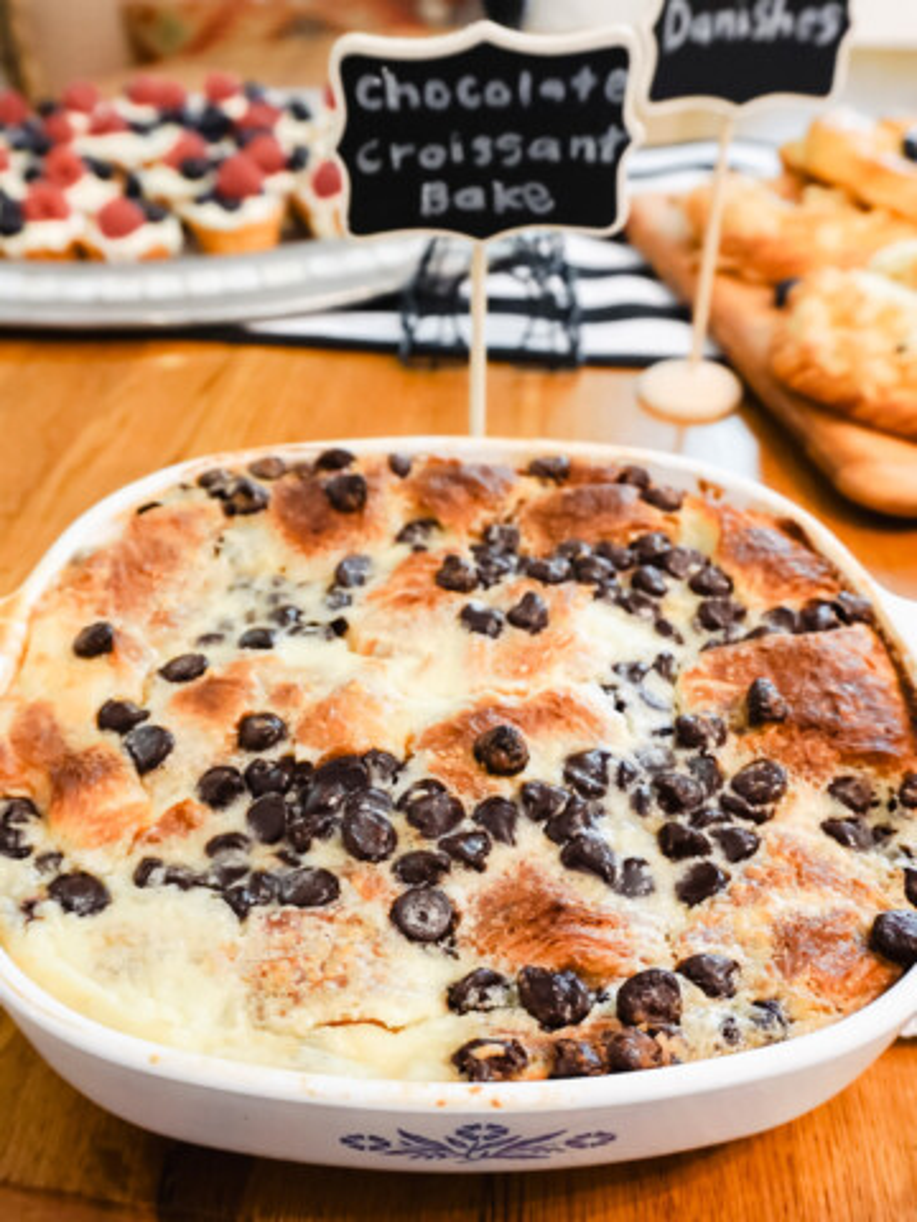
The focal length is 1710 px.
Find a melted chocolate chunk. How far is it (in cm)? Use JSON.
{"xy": [554, 996], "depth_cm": 38.7}
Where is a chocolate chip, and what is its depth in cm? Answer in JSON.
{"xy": [490, 1060], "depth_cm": 37.7}
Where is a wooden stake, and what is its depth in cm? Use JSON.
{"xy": [477, 342], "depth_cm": 53.6}
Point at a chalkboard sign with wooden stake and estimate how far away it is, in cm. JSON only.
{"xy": [485, 143], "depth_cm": 51.0}
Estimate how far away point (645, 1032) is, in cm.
38.4
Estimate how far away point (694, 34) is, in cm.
56.6
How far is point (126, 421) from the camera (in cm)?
62.8
